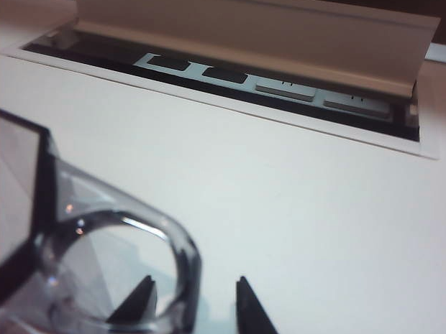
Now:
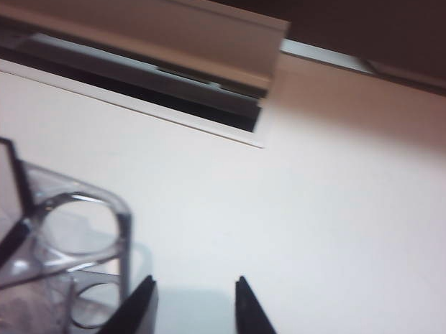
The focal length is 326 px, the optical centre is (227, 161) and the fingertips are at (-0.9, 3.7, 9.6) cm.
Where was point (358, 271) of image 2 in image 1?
out of view
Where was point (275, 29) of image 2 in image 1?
[422, 27]
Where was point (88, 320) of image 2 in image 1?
out of view
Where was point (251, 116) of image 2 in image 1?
[409, 124]
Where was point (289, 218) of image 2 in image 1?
out of view
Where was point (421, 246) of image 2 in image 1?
out of view
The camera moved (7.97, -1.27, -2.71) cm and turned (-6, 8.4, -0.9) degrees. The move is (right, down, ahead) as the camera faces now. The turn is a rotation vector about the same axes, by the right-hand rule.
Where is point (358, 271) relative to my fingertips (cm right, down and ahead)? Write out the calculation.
Match in image 1: out of view, so can't triangulate
Depth ≈ 20.6 cm
Right of the camera = (x − centre x) × depth ÷ focal length = (358 − 227) × 20.6 ÷ 326 = 8.3 cm
Down from the camera = (y − centre y) × depth ÷ focal length = (271 − 161) × 20.6 ÷ 326 = 7.0 cm
From the fingertips = (right, down, depth) − fingertips = (8.3, 7.0, 20.6) − (-0.9, 3.7, 9.6) = (9.2, 3.3, 11.0) cm
Between the fingers? no
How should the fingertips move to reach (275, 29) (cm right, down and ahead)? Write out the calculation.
Match in image 1: (422, 27)
Lens distortion: small
With the camera's turn undone = (422, 27) rotated by (6, -8.4, 0.9) degrees = (372, 0)
Parallax in x = 372 − 275 = 97 px
Pixels from centre = 372 − 227 = 145 px
Depth = (focal length × move right − pixels from centre × move ahead) ÷ parallax = (326 × 7.97 − 145 × (-2.71)) ÷ 97 = (2598.22 − (-392.95)) ÷ 97 = 2991.17 ÷ 97 = 30.8 cm
Right of the camera = (x − centre x) × depth ÷ focal length = (275 − 227) × 30.8 ÷ 326 = 4.5 cm
Down from the camera = (y − centre y) × depth ÷ focal length = (29 − 161) × 30.8 ÷ 326 = -12.5 cm
From the fingertips = (right, down, depth) − fingertips = (4.5, -12.5, 30.8) − (-0.9, 3.7, 9.6) = (5.4, -16.2, 21.2) cm
Between the fingers? no
